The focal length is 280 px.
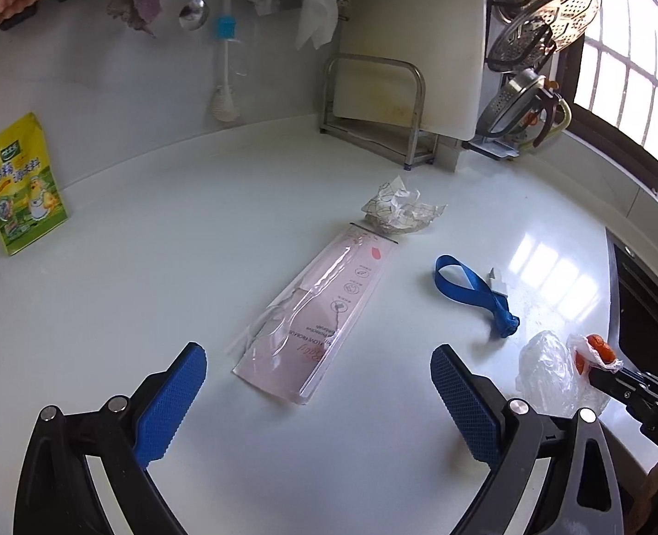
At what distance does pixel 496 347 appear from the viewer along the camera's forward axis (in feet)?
0.617

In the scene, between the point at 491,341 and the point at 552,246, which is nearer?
the point at 491,341

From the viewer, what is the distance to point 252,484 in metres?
0.112

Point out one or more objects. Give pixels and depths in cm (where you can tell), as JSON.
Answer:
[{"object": "crumpled paper ball", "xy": [395, 207], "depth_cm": 23.4}, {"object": "peel", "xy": [599, 347]}, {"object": "pink flat plastic package", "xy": [319, 318], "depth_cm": 19.6}, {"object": "cutting board", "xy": [393, 110], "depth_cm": 38.8}, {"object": "white clip", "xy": [498, 284], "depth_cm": 22.8}, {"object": "yellow pouch", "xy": [20, 189]}]

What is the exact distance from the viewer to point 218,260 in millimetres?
236

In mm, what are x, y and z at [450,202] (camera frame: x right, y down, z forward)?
(165, -88, 351)

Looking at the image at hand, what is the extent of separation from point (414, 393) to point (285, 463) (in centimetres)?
8.9

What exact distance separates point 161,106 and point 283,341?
0.383 metres

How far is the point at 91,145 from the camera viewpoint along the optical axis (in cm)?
26.6

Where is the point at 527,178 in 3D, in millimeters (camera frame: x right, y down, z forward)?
(450, -199, 500)

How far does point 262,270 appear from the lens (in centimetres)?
23.2

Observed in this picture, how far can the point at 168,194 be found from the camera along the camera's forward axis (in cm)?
32.0

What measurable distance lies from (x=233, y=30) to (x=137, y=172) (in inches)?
10.35

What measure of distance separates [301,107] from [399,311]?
44.2cm

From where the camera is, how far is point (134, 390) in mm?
139

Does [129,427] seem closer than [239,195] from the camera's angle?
Yes

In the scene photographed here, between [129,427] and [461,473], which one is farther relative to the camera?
[461,473]

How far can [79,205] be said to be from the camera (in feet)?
0.931
